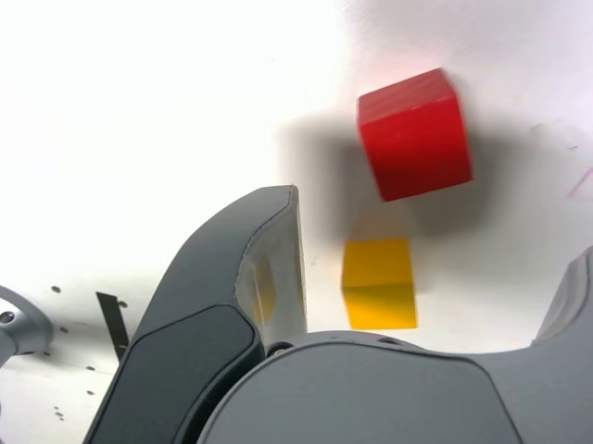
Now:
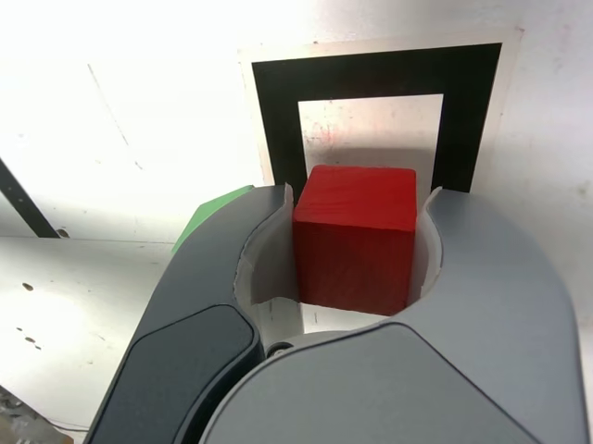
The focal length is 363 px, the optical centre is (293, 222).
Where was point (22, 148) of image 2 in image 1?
hidden
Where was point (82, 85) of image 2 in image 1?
hidden
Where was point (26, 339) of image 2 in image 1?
[56, 413]
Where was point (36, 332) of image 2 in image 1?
[70, 412]
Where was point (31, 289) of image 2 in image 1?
[93, 394]
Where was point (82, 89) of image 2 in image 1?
hidden
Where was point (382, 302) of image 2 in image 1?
out of view
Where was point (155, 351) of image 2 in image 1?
on the gripper
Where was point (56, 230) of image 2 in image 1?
hidden
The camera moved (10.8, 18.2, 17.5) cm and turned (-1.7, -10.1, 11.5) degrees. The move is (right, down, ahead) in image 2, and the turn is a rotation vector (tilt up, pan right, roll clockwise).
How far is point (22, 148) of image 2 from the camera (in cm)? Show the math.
In image 1: hidden, so can't triangulate
Depth by eye: about 21.0 cm
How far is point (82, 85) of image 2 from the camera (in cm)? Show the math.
In image 1: hidden, so can't triangulate
Depth by eye: about 17.5 cm
